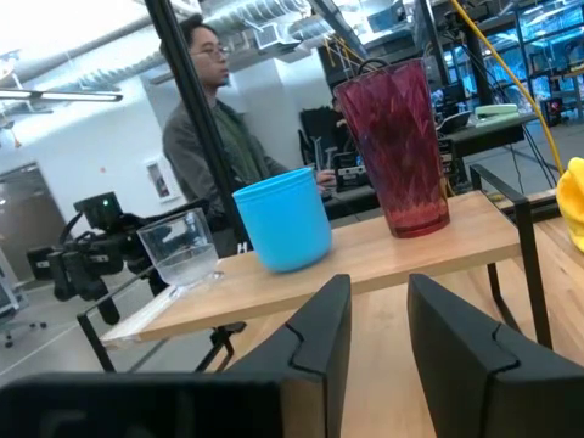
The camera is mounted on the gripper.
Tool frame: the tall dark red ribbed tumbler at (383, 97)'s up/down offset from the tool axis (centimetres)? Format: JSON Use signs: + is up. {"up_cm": 3.5}
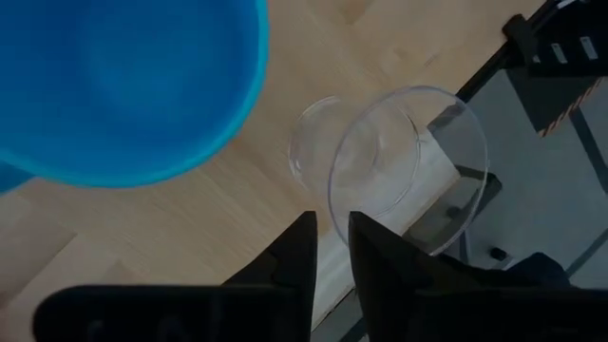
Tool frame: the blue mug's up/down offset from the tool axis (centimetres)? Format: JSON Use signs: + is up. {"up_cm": 5.0}
